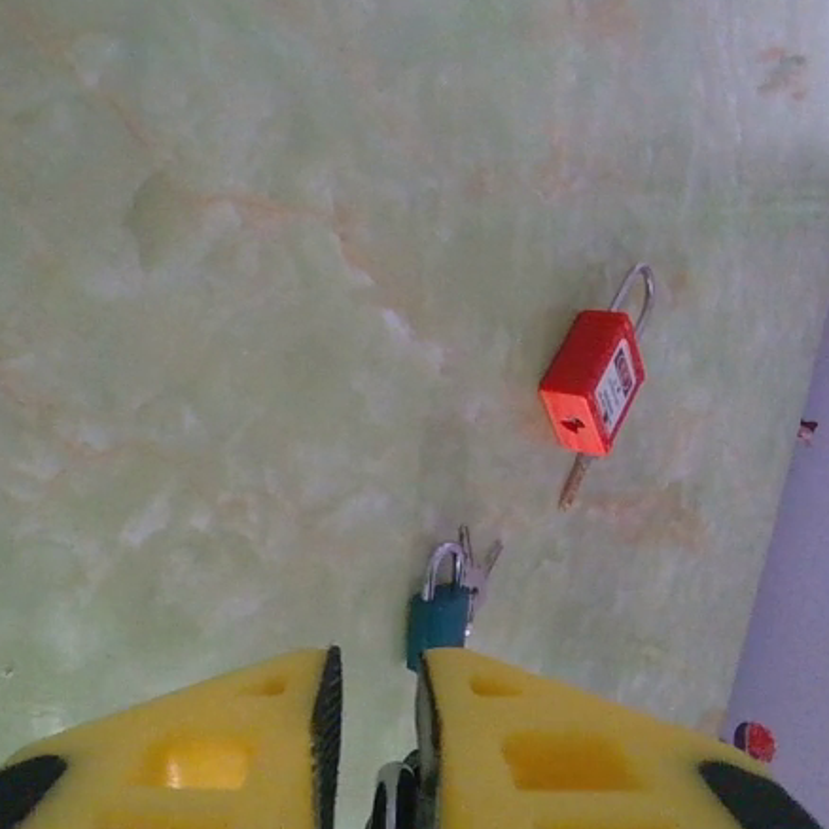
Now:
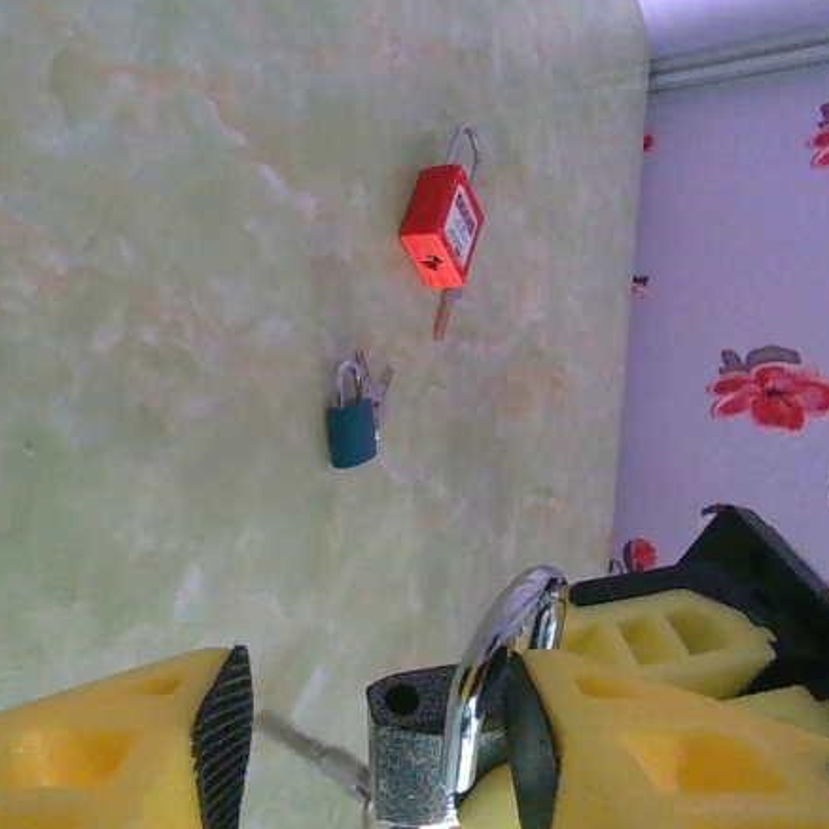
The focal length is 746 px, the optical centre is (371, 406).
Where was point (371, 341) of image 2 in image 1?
[483, 513]
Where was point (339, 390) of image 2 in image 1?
[431, 578]
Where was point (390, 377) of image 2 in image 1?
[498, 554]
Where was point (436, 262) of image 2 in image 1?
[578, 425]
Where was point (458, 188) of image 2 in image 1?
[621, 343]
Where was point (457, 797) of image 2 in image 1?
moved
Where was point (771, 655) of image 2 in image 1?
out of view
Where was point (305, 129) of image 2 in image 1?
[448, 267]
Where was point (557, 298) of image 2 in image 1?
[711, 450]
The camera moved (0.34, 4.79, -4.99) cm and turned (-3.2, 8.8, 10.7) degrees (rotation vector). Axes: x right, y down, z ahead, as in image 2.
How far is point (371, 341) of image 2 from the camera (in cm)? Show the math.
Match in image 1: (483, 513)
Lens distortion: small
Corrected for the turn = (483, 513) rotated by (3.2, -8.8, -10.7) degrees = (382, 458)
Shift in y = 458 - 341 = 117 px
Pixels from centre = 458 - 406 = 52 px
Depth = (focal length · move down - pixels from centre · move ahead) / shift = (746 · 4.79 - 52 · (-4.99)) / 117 = (3573.34 - (-259.48)) / 117 = 3832.82 / 117 = 32.8 cm
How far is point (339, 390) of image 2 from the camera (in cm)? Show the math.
Match in image 1: (431, 578)
Lens distortion: small
Corrected for the turn = (431, 578) rotated by (3.2, -8.8, -10.7) degrees = (343, 531)
Shift in y = 531 - 390 = 141 px
Pixels from centre = 531 - 406 = 125 px
Depth = (focal length · move down - pixels from centre · move ahead) / shift = (746 · 4.79 - 125 · (-4.99)) / 141 = (3573.34 - (-623.75)) / 141 = 4197.09 / 141 = 29.8 cm
